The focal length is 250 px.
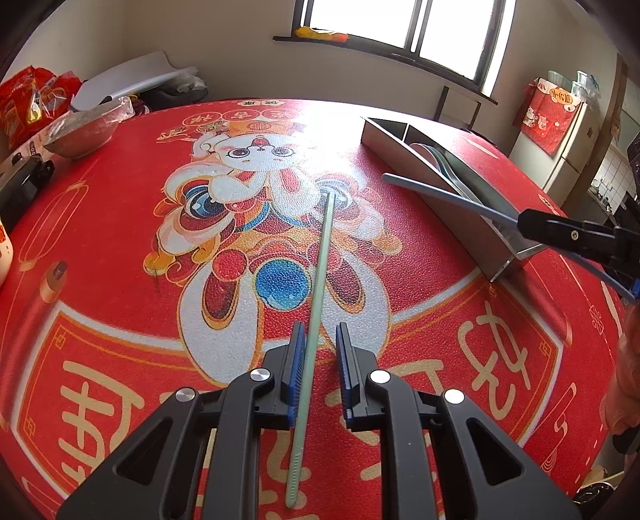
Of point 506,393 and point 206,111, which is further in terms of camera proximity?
point 206,111

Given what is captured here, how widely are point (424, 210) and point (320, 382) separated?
0.648 ft

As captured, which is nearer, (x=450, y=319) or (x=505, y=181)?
(x=450, y=319)

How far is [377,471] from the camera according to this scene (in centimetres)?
8.7

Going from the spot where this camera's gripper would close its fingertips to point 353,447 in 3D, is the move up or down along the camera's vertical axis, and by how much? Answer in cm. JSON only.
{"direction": "down", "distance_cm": 5.3}

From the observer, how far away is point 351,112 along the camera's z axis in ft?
1.49

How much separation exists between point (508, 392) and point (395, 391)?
12.4 centimetres

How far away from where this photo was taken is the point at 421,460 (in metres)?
0.04

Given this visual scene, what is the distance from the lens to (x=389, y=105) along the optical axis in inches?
45.30

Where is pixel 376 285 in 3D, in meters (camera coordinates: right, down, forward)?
(0.039, 0.013, 0.162)

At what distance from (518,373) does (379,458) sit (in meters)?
0.12

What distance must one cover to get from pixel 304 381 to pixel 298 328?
2.8cm

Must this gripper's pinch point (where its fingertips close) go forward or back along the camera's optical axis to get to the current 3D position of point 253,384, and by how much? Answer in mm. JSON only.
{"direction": "back", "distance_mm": 56}

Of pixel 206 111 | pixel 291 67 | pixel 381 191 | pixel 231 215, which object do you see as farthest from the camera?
pixel 291 67

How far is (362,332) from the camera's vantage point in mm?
138

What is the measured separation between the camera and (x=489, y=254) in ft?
0.57

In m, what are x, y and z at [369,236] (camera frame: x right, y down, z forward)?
(0.041, -0.024, 0.193)

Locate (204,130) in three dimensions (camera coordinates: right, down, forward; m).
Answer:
(-0.174, -0.208, 0.307)

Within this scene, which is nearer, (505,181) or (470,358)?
(470,358)

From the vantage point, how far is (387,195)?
0.783ft

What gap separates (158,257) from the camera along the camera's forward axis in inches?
5.93

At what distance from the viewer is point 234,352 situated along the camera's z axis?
12.0cm

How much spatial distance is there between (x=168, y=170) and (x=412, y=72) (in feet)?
4.72

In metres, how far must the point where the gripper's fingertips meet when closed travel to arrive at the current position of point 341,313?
0.02

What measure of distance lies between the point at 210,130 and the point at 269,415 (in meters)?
0.38

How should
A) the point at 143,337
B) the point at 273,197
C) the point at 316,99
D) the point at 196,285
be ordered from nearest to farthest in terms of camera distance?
the point at 143,337 < the point at 196,285 < the point at 273,197 < the point at 316,99

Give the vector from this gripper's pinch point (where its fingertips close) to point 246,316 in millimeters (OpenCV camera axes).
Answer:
(-40, -6, 4)
